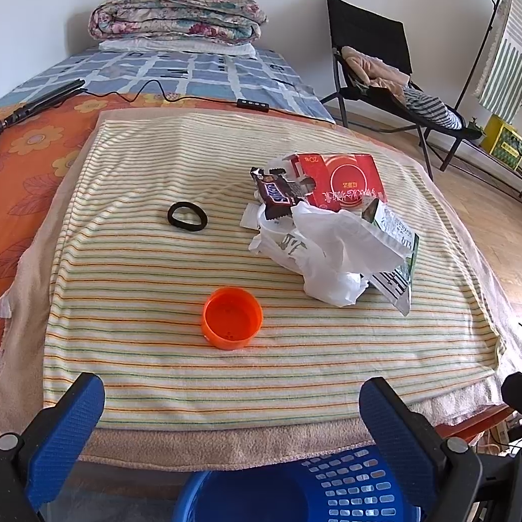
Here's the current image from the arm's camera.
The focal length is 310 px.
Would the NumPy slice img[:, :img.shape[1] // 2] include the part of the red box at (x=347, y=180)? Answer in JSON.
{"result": "no"}

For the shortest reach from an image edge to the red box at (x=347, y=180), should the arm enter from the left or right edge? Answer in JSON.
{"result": "right"}

